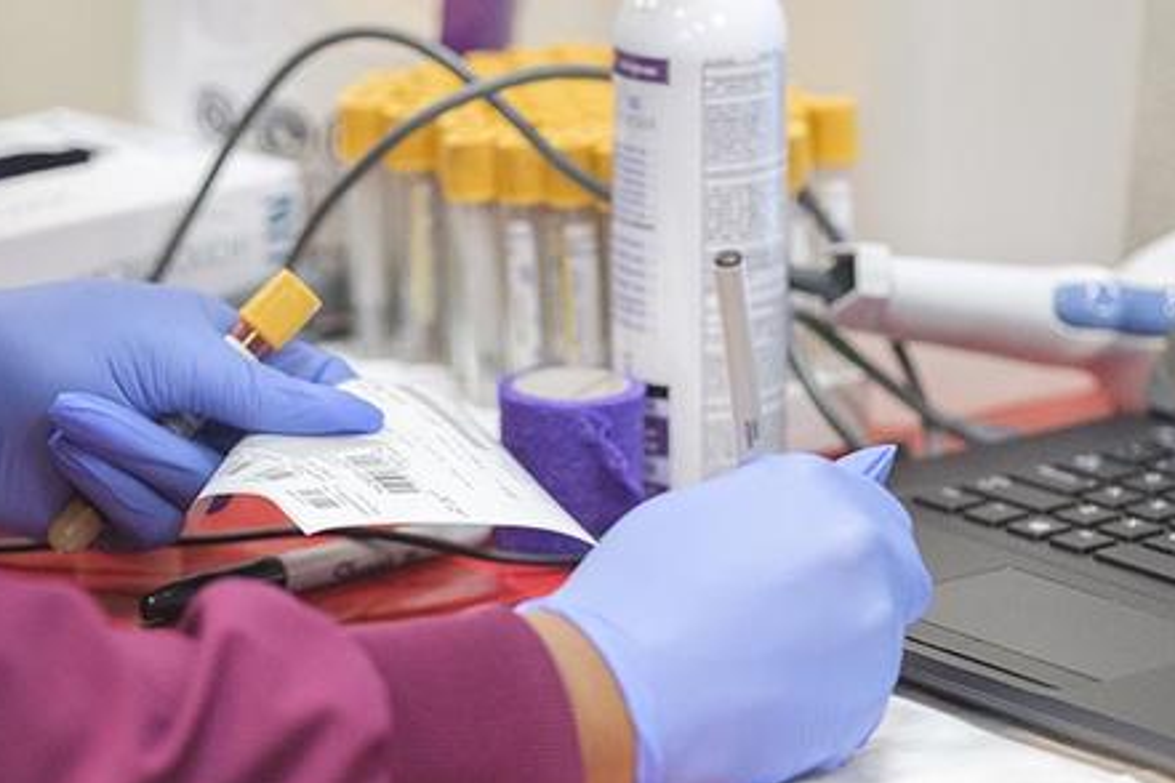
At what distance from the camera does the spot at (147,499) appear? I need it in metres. It's roughly 1.427 metres from the lens.
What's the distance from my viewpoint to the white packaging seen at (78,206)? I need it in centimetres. The depth is 173.4 centimetres.
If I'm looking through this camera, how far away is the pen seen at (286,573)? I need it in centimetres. 140.5 centimetres or so.
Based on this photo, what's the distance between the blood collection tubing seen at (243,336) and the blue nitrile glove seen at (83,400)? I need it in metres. approx 0.078 metres
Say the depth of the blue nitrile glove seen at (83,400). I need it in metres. The blue nitrile glove seen at (83,400) sits about 1.409 metres away.
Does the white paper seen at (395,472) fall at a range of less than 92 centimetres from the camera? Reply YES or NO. NO
